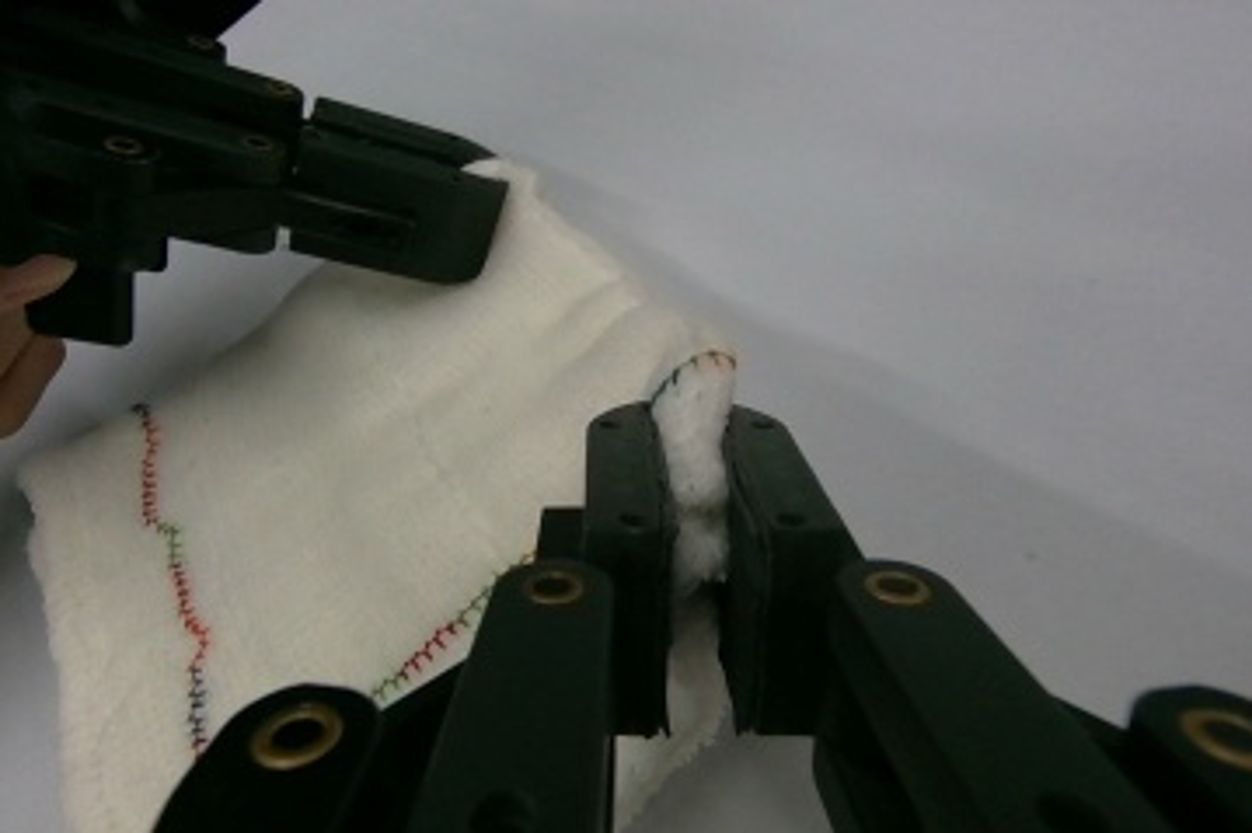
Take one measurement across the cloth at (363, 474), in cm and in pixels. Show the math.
Real span ≈ 14.5 cm
Edge pixels: (50, 618), (694, 324)
Span in the image = √((694 − 50)² + (618 − 324)²) = 708 px
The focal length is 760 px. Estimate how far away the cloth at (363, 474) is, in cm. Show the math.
Depth = focal length × real span / span in the image = 760 × 14.5 / 708 = 15.6 cm
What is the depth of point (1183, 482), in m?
0.112
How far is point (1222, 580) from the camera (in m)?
0.104
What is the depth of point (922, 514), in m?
0.122
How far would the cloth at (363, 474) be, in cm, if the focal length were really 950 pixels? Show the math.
Depth = focal length × real span / span in the image = 950 × 14.5 / 708 = 19.5 cm
